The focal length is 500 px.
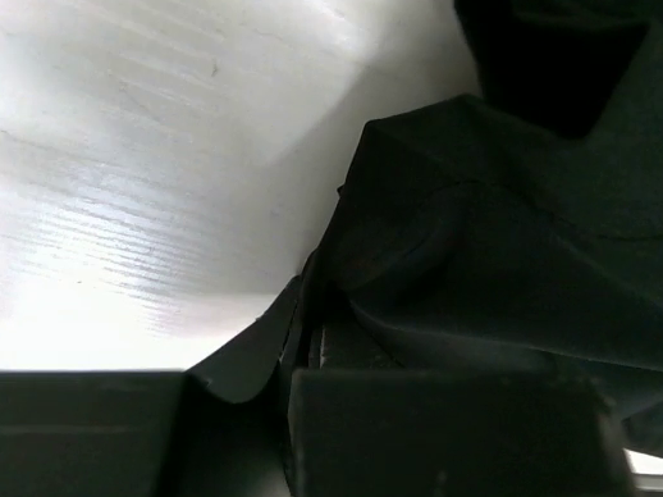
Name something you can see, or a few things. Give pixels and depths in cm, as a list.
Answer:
- shorts (549,254): 12.3 cm

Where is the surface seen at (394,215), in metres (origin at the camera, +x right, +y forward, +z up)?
(0.015, 0.117, 0.008)

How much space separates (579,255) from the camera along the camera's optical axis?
123 millimetres

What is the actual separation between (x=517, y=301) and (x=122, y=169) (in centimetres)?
10.3

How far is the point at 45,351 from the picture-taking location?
16.6cm

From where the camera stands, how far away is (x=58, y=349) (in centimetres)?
16.6

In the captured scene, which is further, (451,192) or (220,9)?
(451,192)

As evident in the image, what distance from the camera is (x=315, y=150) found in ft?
0.353

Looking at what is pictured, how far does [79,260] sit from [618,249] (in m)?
0.136

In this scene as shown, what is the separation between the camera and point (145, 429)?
0.106 ft

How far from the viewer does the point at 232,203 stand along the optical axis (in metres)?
0.118

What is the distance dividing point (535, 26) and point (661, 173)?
5.0cm

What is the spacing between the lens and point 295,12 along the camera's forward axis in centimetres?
8.3

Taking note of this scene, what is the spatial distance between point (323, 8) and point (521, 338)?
0.105m

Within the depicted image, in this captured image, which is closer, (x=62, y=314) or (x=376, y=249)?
(x=376, y=249)

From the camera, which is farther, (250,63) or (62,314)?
(62,314)

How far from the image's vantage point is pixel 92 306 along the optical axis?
148mm

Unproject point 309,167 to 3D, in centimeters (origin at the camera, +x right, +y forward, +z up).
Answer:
(-0.5, 11.1, 1.8)
